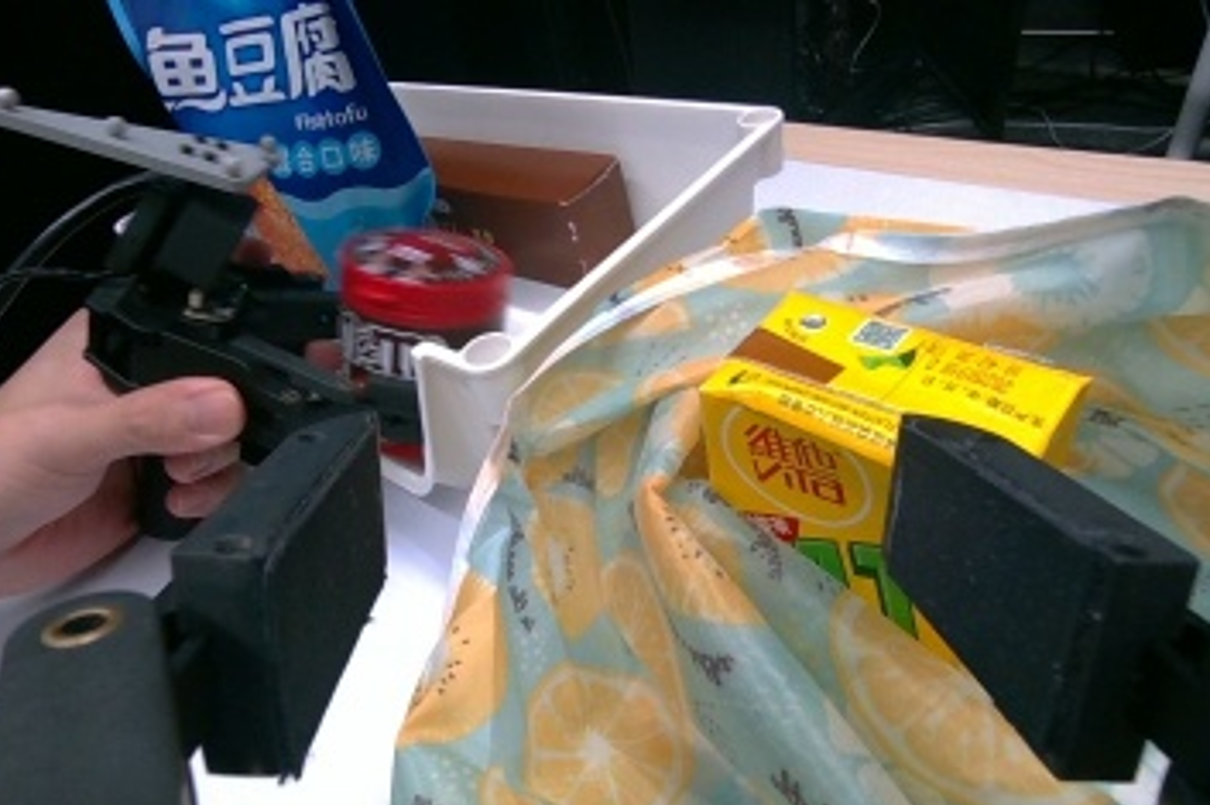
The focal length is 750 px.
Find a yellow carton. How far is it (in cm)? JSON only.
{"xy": [807, 395], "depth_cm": 14.8}
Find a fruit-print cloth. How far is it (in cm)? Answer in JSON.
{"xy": [666, 679], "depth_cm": 17.6}
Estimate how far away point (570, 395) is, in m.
0.223
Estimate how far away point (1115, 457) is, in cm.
24.5
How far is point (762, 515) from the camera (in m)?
0.174
